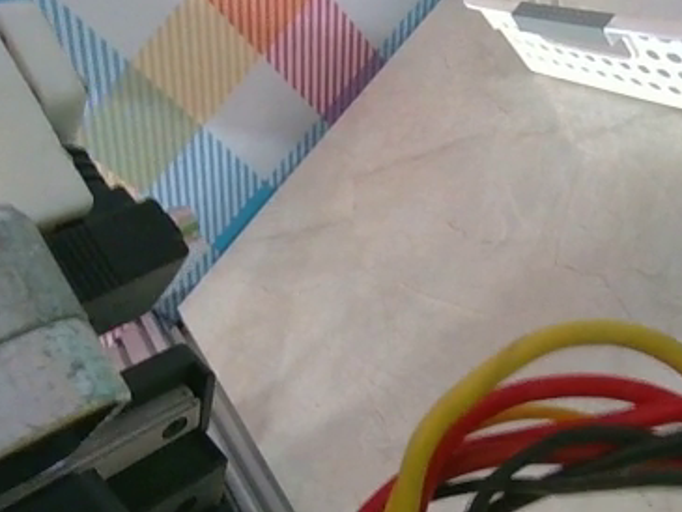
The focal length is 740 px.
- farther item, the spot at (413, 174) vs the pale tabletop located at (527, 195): spot at (413, 174)
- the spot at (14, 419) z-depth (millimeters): 64
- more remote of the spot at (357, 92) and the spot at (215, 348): spot at (357, 92)
